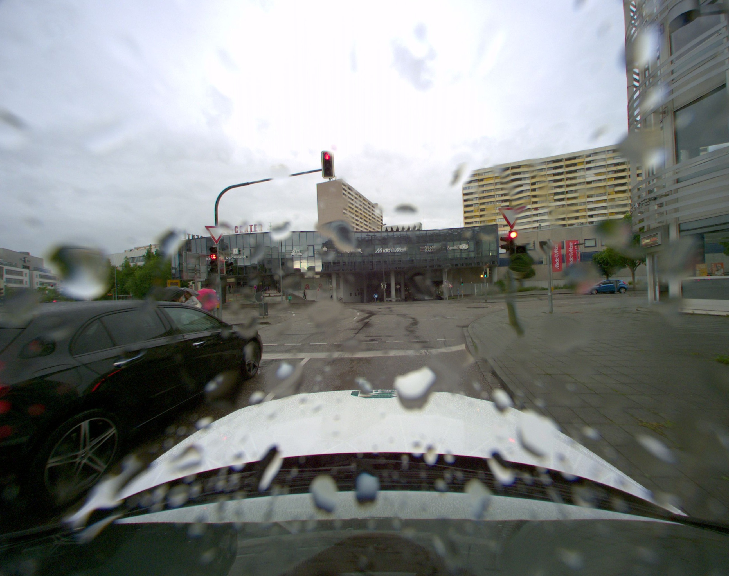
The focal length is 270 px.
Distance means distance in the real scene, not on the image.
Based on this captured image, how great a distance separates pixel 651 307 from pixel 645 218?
3737mm

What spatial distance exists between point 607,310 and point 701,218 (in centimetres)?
428

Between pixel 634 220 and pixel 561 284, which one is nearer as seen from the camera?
pixel 634 220

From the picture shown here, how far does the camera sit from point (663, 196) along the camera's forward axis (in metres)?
10.1

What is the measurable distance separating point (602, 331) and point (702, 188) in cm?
635

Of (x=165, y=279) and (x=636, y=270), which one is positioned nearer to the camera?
(x=636, y=270)

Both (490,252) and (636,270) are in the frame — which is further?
(636,270)

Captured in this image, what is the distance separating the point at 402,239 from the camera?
50.0 meters

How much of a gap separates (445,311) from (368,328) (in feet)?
25.2

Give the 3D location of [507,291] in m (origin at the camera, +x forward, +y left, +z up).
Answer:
(44.11, -22.32, -0.76)

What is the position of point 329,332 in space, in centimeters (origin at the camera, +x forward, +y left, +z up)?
(935, 138, -154)

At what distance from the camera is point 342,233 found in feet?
158

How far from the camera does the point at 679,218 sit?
384 inches

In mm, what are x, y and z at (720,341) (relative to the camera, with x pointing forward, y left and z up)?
(5241, -6750, -1043)

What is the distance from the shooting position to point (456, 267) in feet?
186

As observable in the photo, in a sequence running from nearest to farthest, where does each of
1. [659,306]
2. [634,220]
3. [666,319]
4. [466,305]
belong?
[666,319]
[659,306]
[634,220]
[466,305]

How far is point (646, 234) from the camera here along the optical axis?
37.3 feet

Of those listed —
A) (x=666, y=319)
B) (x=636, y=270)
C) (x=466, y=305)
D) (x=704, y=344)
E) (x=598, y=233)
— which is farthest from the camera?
(x=598, y=233)

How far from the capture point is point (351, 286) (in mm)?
56932

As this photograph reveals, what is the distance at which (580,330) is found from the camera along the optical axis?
7.53m

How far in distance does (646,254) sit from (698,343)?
884cm

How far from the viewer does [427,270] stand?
5906cm

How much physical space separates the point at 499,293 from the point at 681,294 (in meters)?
36.8
